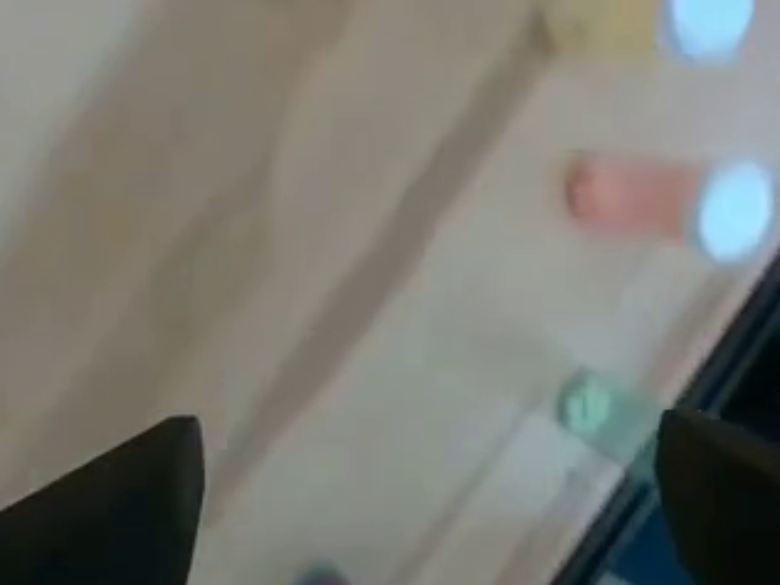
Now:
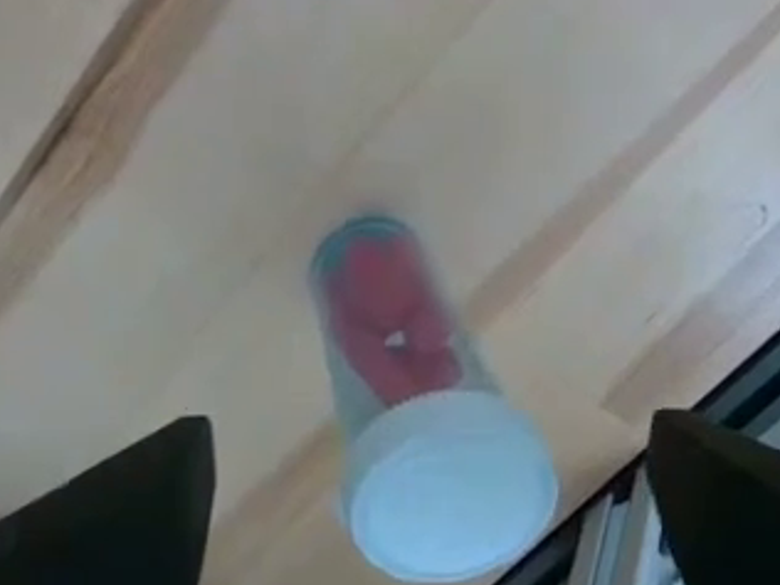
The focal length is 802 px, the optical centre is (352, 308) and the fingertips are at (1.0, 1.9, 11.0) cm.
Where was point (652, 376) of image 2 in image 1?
out of view
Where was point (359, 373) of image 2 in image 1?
out of view
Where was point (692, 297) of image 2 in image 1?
[505, 562]
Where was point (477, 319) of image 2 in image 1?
out of view
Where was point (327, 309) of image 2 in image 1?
out of view
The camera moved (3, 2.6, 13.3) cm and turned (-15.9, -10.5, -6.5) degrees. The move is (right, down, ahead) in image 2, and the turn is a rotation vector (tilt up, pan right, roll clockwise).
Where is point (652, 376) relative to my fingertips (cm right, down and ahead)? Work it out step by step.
In image 1: out of view, so can't triangulate
Depth by eye ~ 17.5 cm
Right of the camera = (x - centre x) * depth / focal length = (652 - 352) * 17.5 / 802 = 6.5 cm
Down from the camera = (y - centre y) * depth / focal length = (376 - 308) * 17.5 / 802 = 1.5 cm
Offset = (right, down, depth) - fingertips = (6.5, 1.5, 17.5) - (1.0, 1.9, 11.0) = (5.5, -0.4, 6.5) cm
Would closing now pinch that exact spot? no
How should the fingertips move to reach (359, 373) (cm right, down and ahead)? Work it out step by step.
In image 1: out of view, so can't triangulate
Depth by eye ~ 11.1 cm
Right of the camera = (x - centre x) * depth / focal length = (359 - 352) * 11.1 / 802 = 0.1 cm
Down from the camera = (y - centre y) * depth / focal length = (373 - 308) * 11.1 / 802 = 0.9 cm
Offset = (right, down, depth) - fingertips = (0.1, 0.9, 11.1) - (1.0, 1.9, 11.0) = (-0.9, -1.0, 0.1) cm
Would closing now pinch that exact spot? yes
